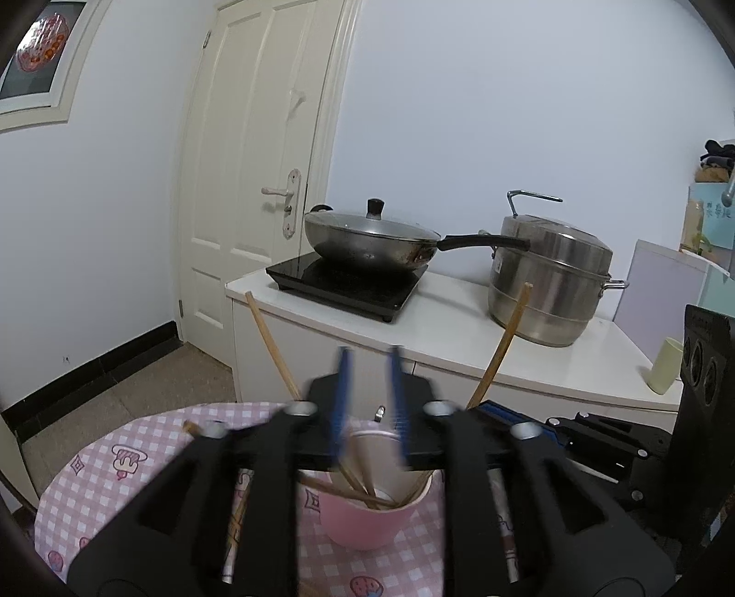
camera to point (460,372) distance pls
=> 41 centimetres from the camera.
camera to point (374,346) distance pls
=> 44 centimetres from the camera.
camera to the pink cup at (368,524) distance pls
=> 15 centimetres from the camera.
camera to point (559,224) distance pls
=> 46 centimetres from the camera.
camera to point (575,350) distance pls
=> 48 centimetres from the camera.
